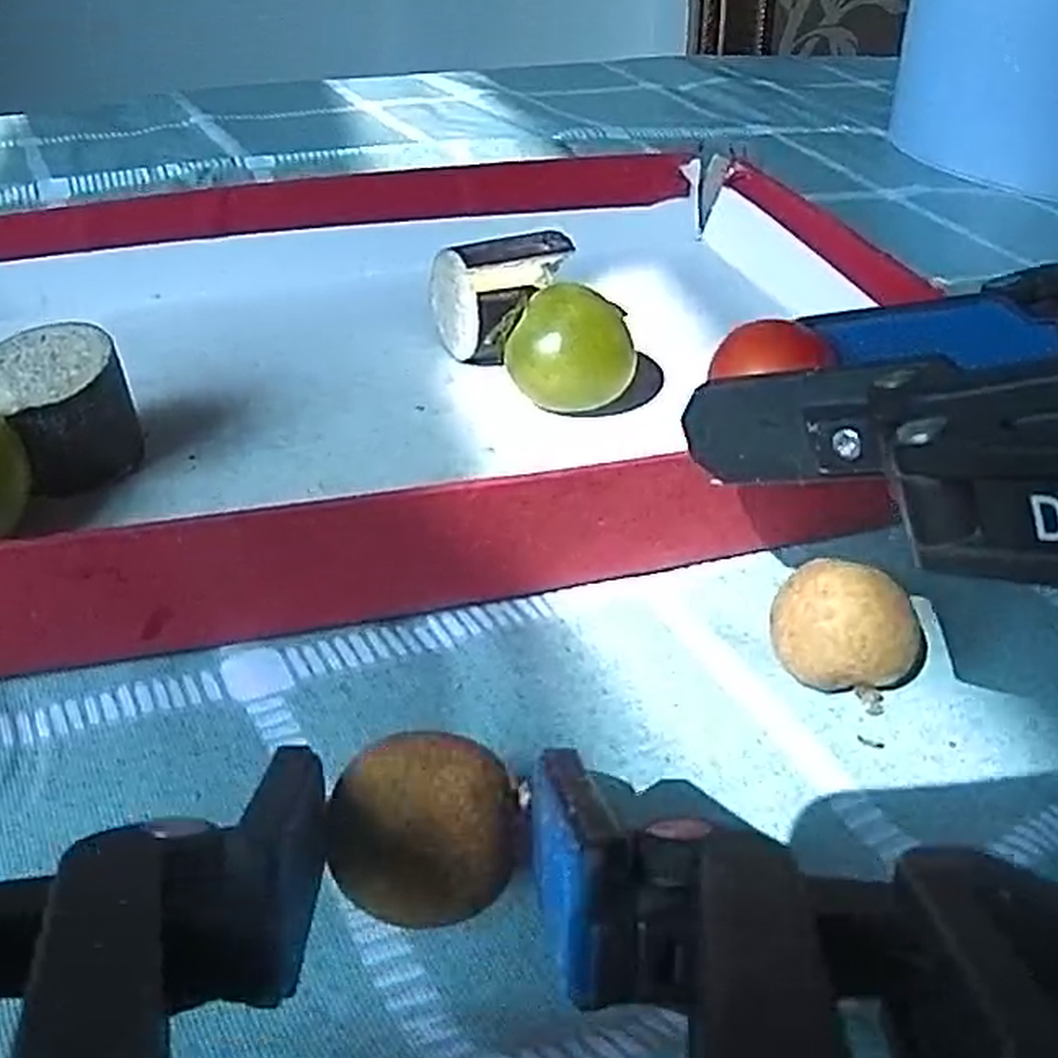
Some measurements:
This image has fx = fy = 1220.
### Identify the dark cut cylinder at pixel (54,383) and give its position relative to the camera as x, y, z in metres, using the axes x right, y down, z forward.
(-0.087, -0.022, 0.268)

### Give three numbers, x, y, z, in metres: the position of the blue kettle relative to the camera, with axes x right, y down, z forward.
(0.298, -0.224, 0.526)

